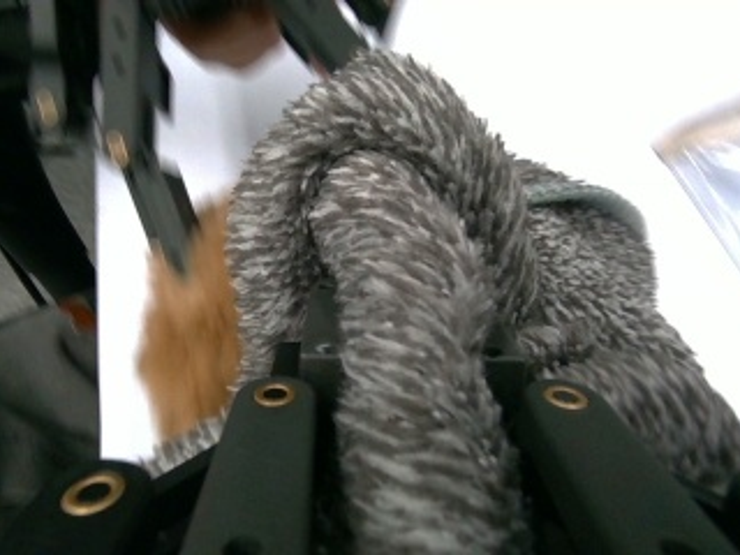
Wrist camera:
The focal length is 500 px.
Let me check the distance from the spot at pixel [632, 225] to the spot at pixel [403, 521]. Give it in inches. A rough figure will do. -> Approximately 4 inches.
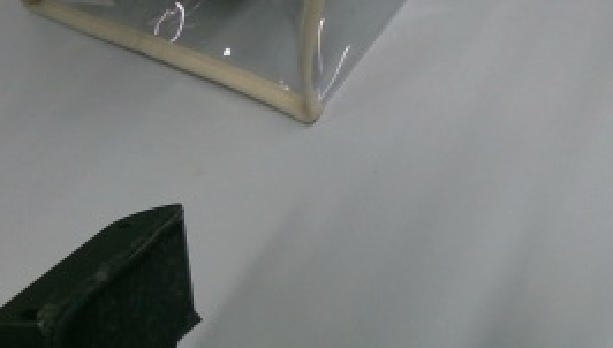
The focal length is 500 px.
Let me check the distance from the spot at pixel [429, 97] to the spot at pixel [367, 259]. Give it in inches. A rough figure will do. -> Approximately 4 inches.
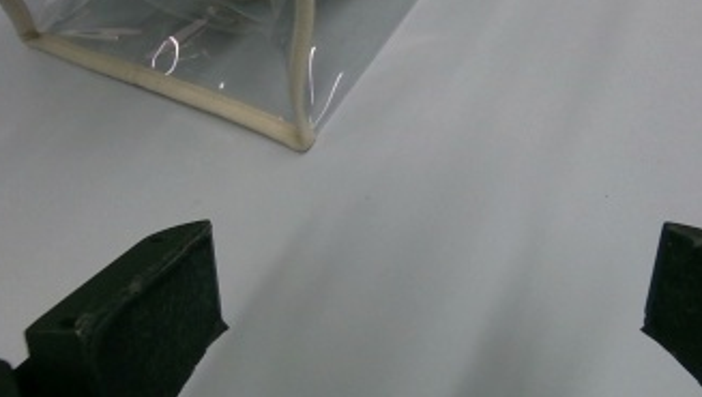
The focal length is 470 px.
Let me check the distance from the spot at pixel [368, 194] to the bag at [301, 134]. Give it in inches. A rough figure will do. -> Approximately 2 inches.
